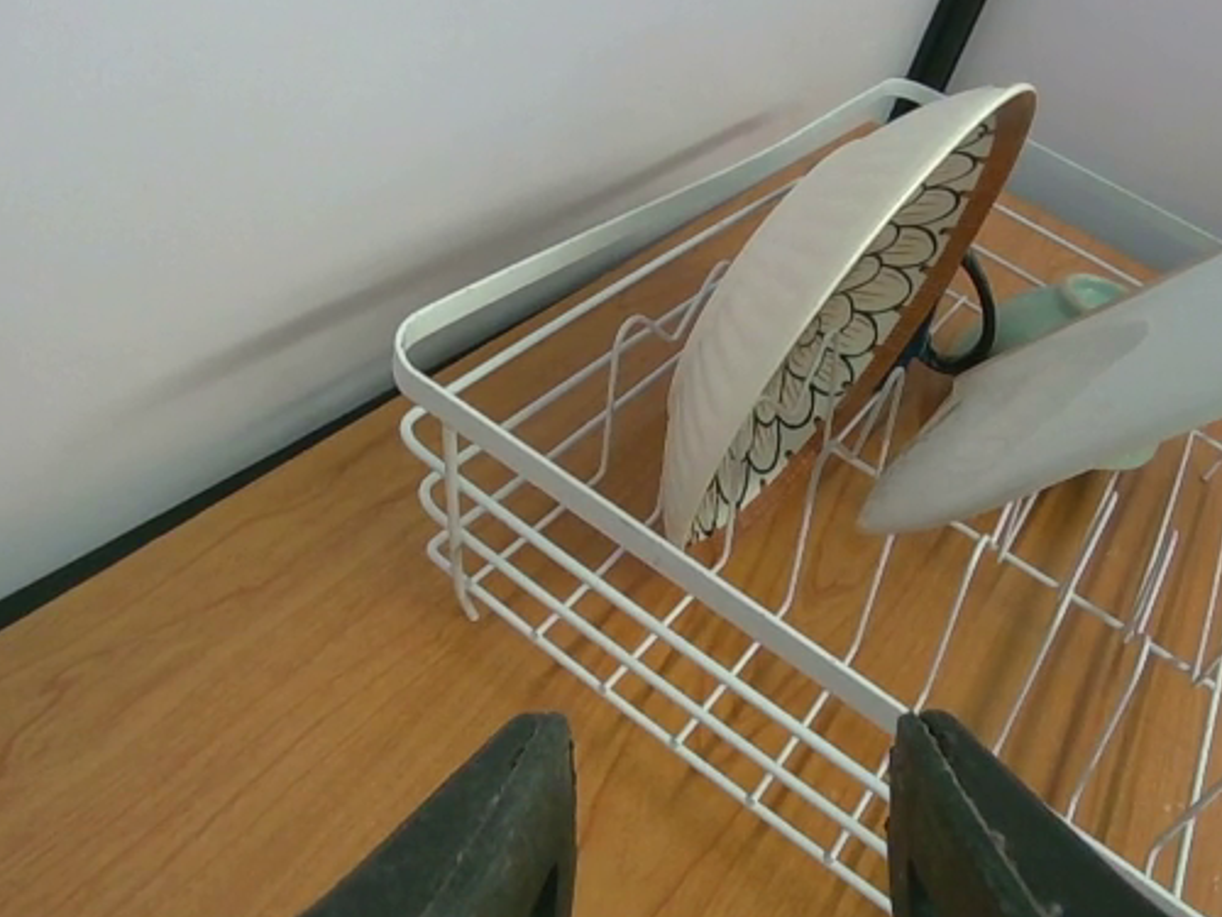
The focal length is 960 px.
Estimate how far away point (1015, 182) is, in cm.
83.7
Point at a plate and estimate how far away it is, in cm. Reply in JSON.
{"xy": [846, 267], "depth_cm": 24.1}
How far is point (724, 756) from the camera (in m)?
0.33
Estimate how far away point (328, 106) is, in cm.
30.8
